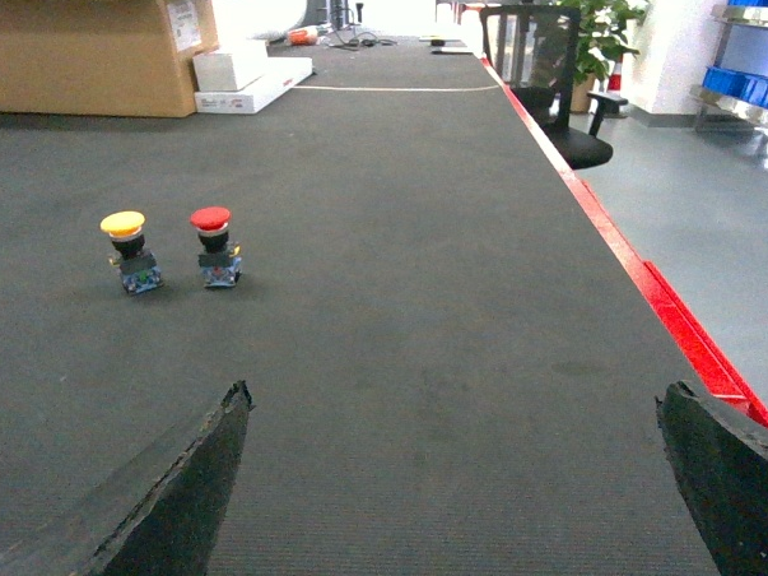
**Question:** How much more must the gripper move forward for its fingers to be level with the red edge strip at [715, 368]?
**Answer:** around 0.272 metres

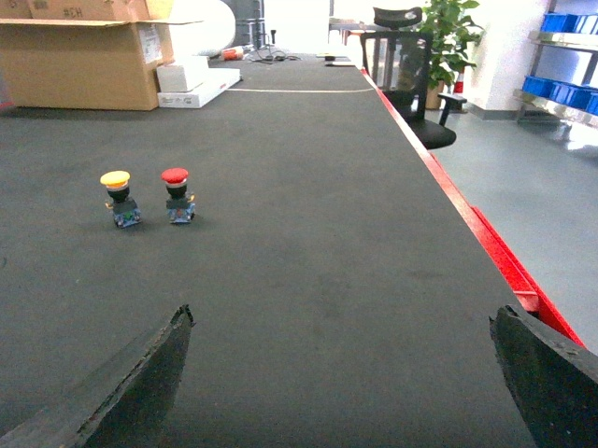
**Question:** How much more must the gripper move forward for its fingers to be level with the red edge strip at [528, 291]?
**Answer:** around 0.284 metres

